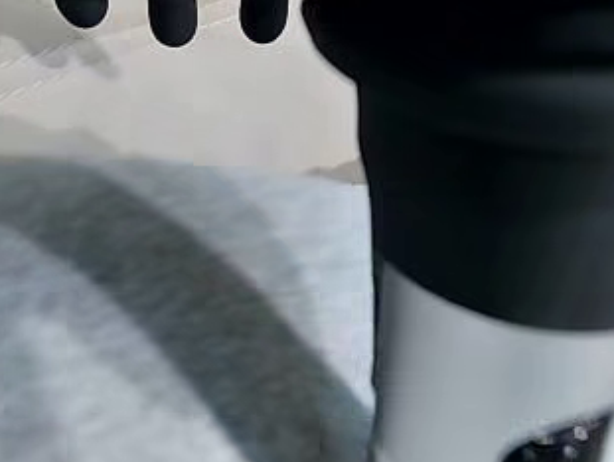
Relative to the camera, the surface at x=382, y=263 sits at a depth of 7 centimetres.
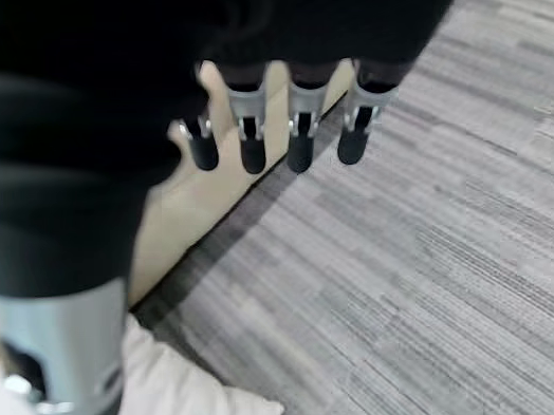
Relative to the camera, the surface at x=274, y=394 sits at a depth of 55 centimetres.
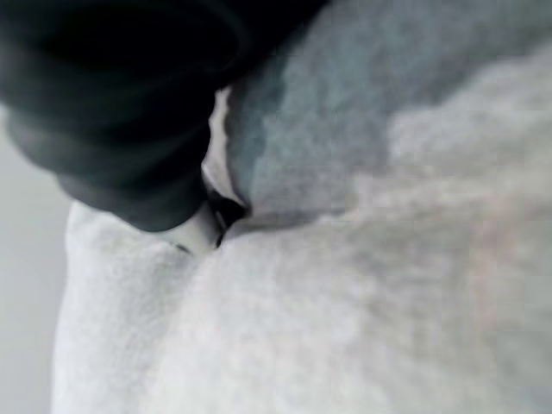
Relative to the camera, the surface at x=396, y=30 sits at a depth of 6 centimetres.
